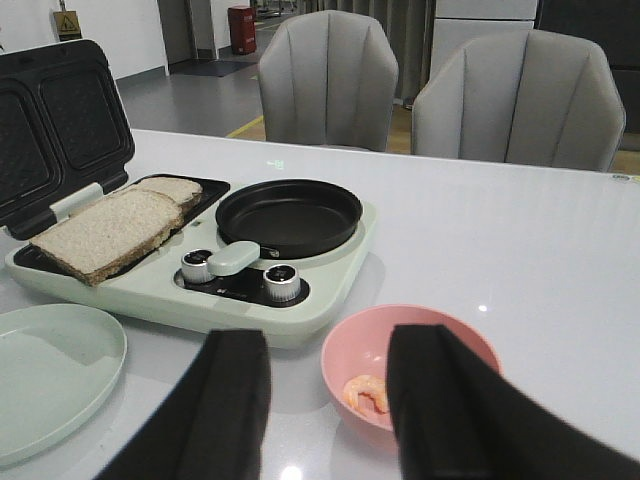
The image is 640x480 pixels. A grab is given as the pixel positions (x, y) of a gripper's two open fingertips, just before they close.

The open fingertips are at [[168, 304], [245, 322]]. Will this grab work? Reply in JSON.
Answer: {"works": false, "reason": "misses"}

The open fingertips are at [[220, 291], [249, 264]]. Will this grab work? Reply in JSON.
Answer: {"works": false, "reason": "too_narrow"}

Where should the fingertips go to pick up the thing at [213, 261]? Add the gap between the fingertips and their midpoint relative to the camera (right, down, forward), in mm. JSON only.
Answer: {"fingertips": [[203, 301], [263, 257]], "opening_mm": 84, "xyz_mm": [-74, 45, 446]}

